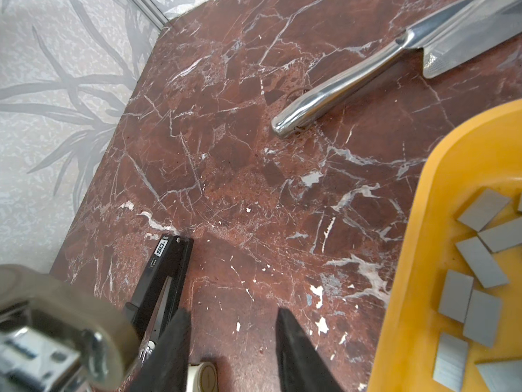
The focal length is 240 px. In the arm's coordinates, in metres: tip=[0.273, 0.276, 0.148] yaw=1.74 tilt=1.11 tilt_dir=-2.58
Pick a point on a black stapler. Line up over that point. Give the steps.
Black stapler: pixel (166, 281)
Spot straight below the gripper: (330, 320)
Gap right in the image ≈ -0.182 m
Gap up in the image ≈ 0.041 m
Image right, in the arm's axes = (cos(yaw), sin(yaw)) = (cos(1.74), sin(1.74)) = (-0.168, 0.986)
Image up, in the arm's axes = (-sin(yaw), cos(yaw)) = (-0.986, -0.168)
Move = gap right × image right + gap up × image up = -0.182 × (-0.168, 0.986) + 0.041 × (-0.986, -0.168) = (-0.010, -0.186) m
Target = tip + move = (0.273, 0.276) + (-0.010, -0.186) = (0.263, 0.090) m
Distance to move = √((-0.010)² + (-0.186)²) = 0.186 m
Lined up before moving (within 0.02 m)? 0.186 ≥ 0.02, so no
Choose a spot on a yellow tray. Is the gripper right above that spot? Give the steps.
Yellow tray: pixel (429, 226)
Spot straight below the gripper: (330, 320)
Gap right in the image ≈ 0.080 m
Gap up in the image ≈ 0.044 m
Image right, in the arm's axes = (cos(yaw), sin(yaw)) = (cos(1.74), sin(1.74)) = (-0.168, 0.986)
Image up, in the arm's axes = (-sin(yaw), cos(yaw)) = (-0.986, -0.168)
Move = gap right × image right + gap up × image up = 0.080 × (-0.168, 0.986) + 0.044 × (-0.986, -0.168) = (-0.057, 0.071) m
Target = tip + move = (0.273, 0.276) + (-0.057, 0.071) = (0.216, 0.347) m
Distance to move = √((-0.057)² + 0.071²) = 0.091 m
Lined up (within 0.02 m)? 0.091 ≥ 0.02, so no
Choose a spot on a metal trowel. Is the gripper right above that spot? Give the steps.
Metal trowel: pixel (375, 70)
Spot straight below the gripper: (330, 320)
Gap right in the image ≈ 0.088 m
Gap up in the image ≈ 0.188 m
Image right, in the arm's axes = (cos(yaw), sin(yaw)) = (cos(1.74), sin(1.74)) = (-0.168, 0.986)
Image up, in the arm's axes = (-sin(yaw), cos(yaw)) = (-0.986, -0.168)
Move = gap right × image right + gap up × image up = 0.088 × (-0.168, 0.986) + 0.188 × (-0.986, -0.168) = (-0.200, 0.055) m
Target = tip + move = (0.273, 0.276) + (-0.200, 0.055) = (0.073, 0.331) m
Distance to move = √((-0.200)² + 0.055²) = 0.207 m
Lined up (within 0.02 m)? 0.207 ≥ 0.02, so no
